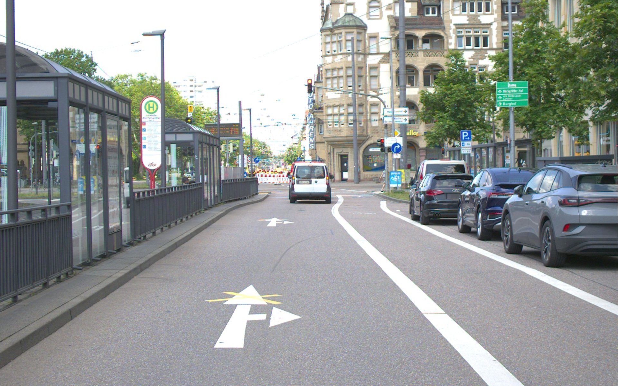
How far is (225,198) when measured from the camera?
40.5 m

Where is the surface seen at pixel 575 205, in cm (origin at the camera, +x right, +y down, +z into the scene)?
(402, 24, 1652)

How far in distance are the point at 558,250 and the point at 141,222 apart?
23.9 ft

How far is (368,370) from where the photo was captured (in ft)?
27.5

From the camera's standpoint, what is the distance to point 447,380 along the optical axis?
312 inches

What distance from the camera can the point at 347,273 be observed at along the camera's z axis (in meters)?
15.9

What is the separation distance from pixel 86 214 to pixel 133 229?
3589 mm

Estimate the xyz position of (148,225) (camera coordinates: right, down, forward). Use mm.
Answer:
(-2906, 661, 20177)

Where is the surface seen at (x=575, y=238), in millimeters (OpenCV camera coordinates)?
(3973, 733, 16351)

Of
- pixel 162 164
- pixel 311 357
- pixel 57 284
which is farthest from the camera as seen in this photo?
pixel 162 164

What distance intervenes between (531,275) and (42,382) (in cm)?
924

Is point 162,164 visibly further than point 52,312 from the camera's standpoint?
Yes

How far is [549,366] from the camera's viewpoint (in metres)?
8.57

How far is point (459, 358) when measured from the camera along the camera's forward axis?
875cm

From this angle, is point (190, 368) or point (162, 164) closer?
point (190, 368)

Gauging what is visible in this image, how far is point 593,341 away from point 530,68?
103 feet

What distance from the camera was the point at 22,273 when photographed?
11105 mm

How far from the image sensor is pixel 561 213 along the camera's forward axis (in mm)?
16665

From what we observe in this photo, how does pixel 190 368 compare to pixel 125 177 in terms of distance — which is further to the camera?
pixel 125 177

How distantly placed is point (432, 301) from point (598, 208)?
4636 millimetres

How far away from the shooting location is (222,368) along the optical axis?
27.6 feet

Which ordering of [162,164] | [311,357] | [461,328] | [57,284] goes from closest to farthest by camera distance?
[311,357], [461,328], [57,284], [162,164]

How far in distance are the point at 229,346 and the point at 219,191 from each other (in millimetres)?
28214
